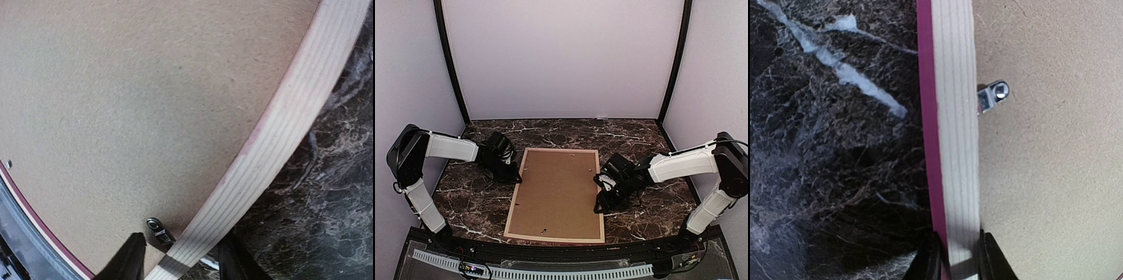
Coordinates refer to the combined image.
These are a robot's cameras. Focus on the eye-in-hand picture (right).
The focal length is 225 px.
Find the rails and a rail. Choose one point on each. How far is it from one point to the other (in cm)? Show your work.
Rails: pixel (956, 96), depth ≈ 7.1 cm
Rail: pixel (954, 129), depth ≈ 7.3 cm
Difference in the image plane ≈ 1.0 cm
Depth difference = 7.3 − 7.1 = 0.2 cm
Straight-line distance = √(difference in the image plane² + depth difference²) = √(1.0² + 0.2²) = 1.0 cm
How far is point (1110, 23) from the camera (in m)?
0.108
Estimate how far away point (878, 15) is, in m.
0.074
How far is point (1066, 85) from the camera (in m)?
0.099
